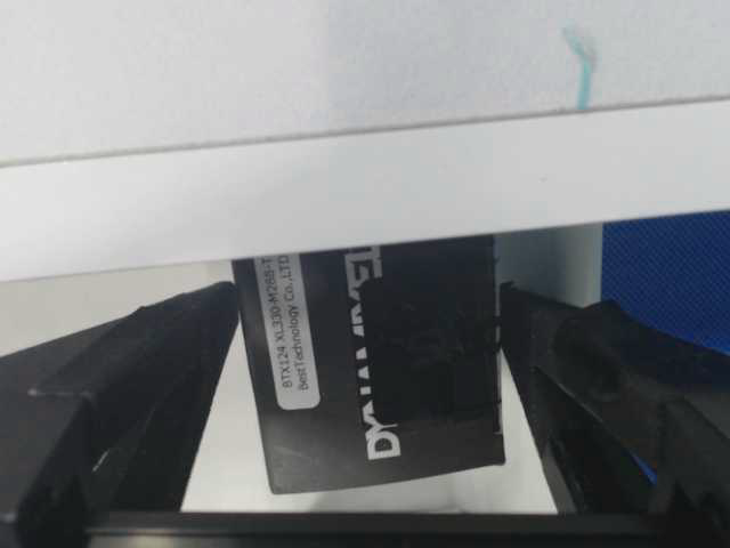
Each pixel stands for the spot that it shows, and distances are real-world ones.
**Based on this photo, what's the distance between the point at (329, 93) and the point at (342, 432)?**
7.1 centimetres

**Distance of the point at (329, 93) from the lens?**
9.1 centimetres

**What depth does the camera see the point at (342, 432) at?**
14.0 centimetres

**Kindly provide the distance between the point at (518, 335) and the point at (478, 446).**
2.4 centimetres

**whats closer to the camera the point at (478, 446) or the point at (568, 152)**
the point at (568, 152)

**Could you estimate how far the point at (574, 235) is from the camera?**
15.8 centimetres

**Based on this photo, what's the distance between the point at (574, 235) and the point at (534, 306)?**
2.8 centimetres

